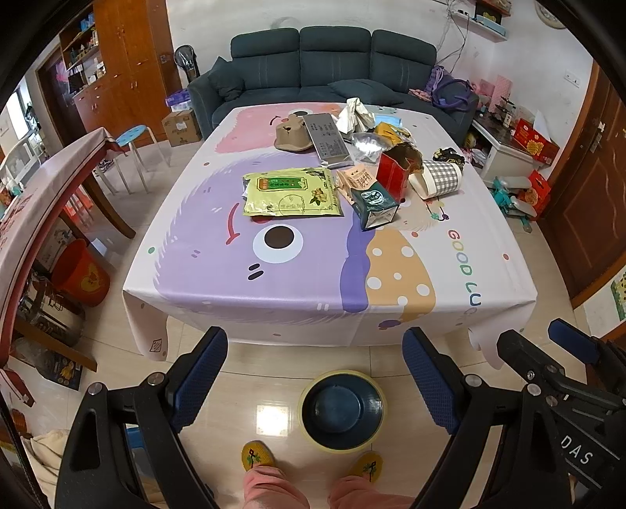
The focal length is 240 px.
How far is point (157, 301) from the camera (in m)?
0.29
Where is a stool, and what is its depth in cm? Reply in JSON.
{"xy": [134, 134], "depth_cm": 114.2}
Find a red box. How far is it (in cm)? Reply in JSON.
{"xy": [393, 175], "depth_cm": 31.5}
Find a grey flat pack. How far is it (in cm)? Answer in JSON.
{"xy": [329, 137], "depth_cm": 40.1}
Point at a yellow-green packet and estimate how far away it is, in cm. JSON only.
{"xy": [291, 192], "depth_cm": 33.7}
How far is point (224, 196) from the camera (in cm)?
37.1
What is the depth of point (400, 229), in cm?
32.5
